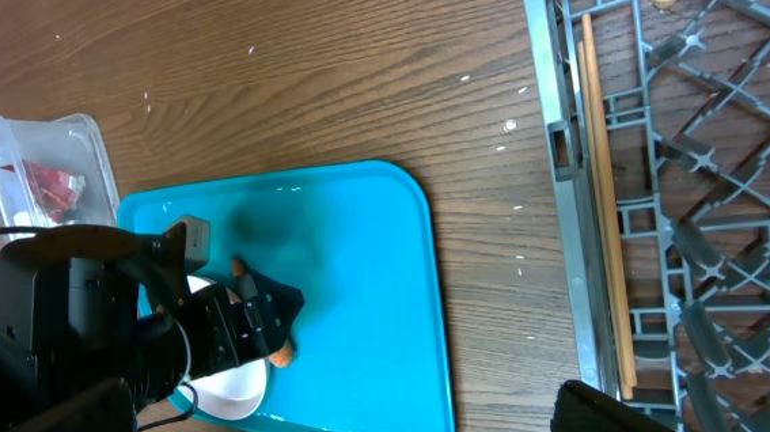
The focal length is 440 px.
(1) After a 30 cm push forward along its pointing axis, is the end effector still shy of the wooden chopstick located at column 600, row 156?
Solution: no
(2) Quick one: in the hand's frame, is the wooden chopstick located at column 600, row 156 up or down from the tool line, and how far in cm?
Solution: up: 0.7 cm
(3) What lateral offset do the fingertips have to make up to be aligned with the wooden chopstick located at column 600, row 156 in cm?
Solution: right: 15.7 cm
